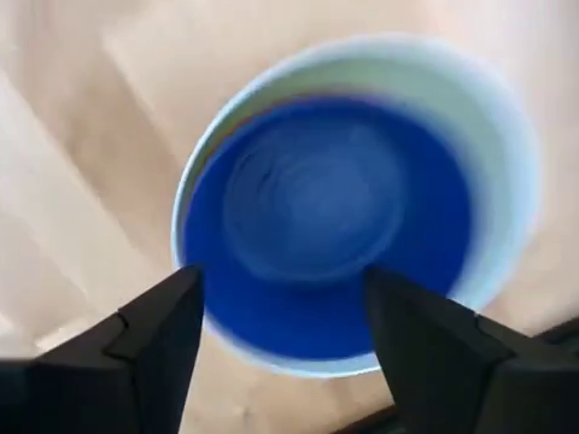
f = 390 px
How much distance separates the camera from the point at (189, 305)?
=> 0.085 m.
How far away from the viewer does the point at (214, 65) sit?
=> 0.190 m.
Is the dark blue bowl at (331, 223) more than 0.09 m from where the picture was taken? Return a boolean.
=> True
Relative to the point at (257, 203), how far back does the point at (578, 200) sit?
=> 0.067 m.
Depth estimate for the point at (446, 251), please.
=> 0.209 m.
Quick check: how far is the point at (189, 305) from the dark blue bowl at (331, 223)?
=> 0.144 m.
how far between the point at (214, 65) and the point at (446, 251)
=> 0.150 m.
